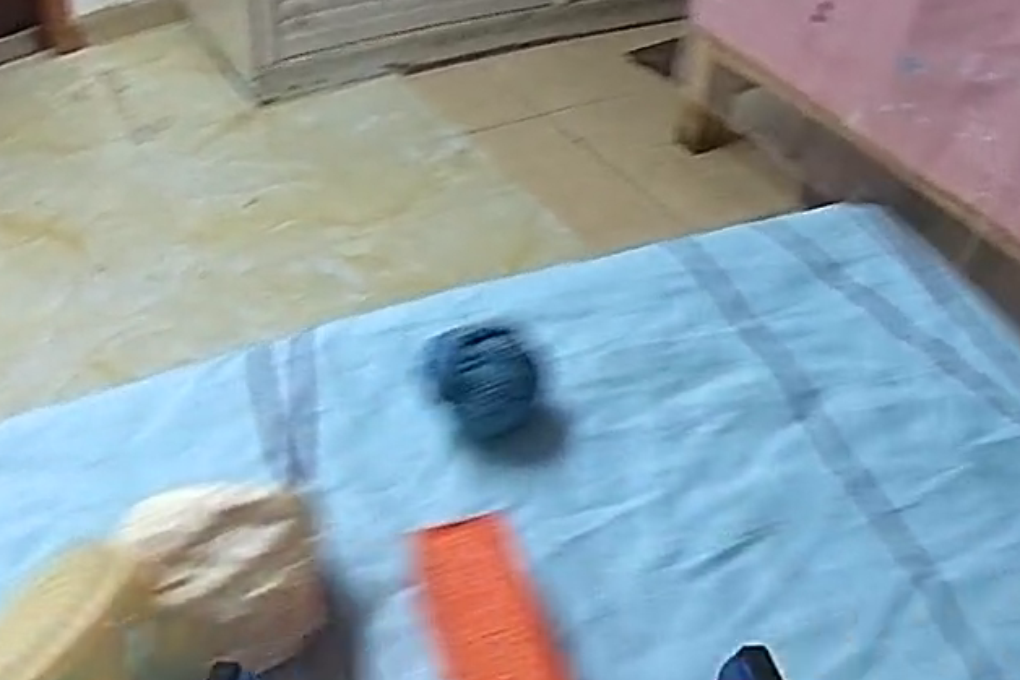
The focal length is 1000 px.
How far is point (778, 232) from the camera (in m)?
0.383
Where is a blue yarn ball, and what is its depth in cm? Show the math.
Location: (479, 372)
Opposite edges: (452, 331), (521, 427)
Span in the image = sqrt((521 - 452)^2 + (427 - 331)^2) = 118 px
Actual span ≈ 3.5 cm
Depth = focal length * actual span / span in the image = 1000 * 3.5 / 118 = 29.7 cm
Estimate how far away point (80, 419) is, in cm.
30.2
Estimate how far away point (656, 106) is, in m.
2.003
